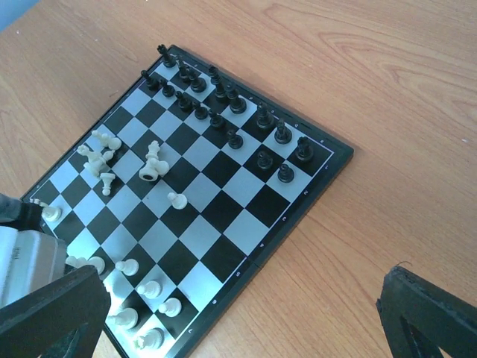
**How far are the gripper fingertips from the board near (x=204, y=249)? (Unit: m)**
Around 0.187m

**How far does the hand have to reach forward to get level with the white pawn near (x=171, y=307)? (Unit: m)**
Around 0.110m

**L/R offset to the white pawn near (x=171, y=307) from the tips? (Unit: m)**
Left: 0.062m

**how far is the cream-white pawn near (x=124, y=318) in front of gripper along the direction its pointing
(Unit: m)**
Around 0.106m

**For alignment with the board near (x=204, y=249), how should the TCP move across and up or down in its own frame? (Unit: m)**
Left: 0.036m and down: 0.109m

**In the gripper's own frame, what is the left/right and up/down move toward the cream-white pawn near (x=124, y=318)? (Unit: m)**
Left: 0.105m and down: 0.153m

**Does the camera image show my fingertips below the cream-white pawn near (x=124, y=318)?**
No

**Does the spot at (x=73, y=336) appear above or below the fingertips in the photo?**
Below

